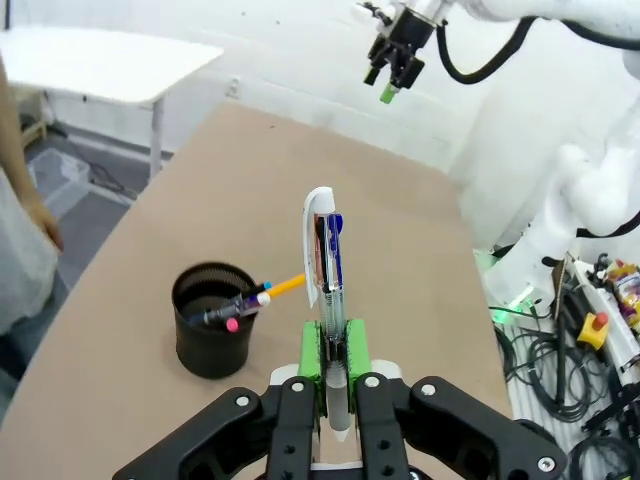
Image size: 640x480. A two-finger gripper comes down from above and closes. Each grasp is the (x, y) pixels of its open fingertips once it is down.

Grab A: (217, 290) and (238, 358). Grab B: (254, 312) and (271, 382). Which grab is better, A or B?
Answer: A

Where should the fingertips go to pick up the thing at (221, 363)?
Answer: [[233, 285], [248, 354]]

